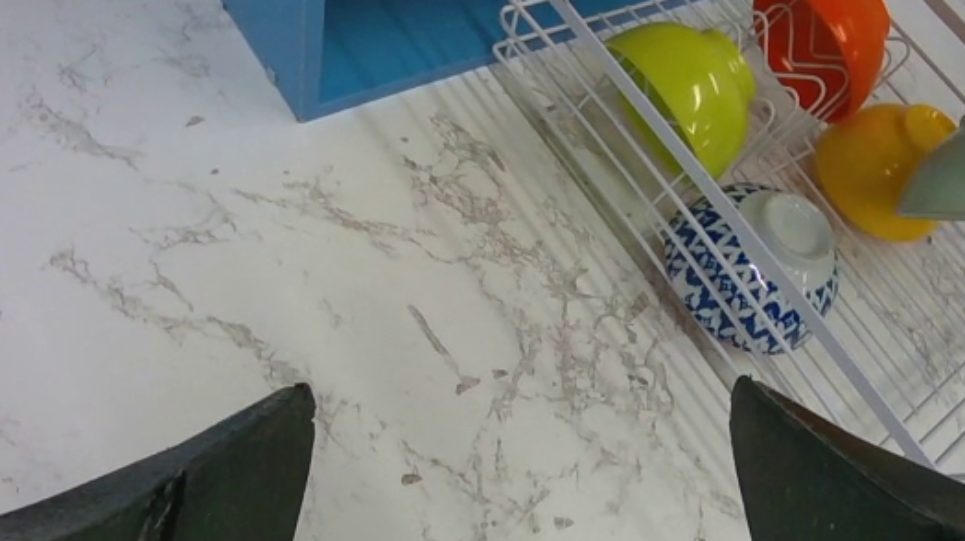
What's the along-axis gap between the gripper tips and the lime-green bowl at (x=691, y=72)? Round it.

28 centimeters

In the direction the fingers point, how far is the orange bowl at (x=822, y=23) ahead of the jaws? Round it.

36 centimeters

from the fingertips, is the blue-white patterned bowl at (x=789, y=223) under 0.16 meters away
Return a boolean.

false

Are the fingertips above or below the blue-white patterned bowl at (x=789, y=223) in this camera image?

below

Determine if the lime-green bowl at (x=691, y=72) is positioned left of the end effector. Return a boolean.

false

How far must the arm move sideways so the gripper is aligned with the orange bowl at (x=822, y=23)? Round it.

right 19 centimeters

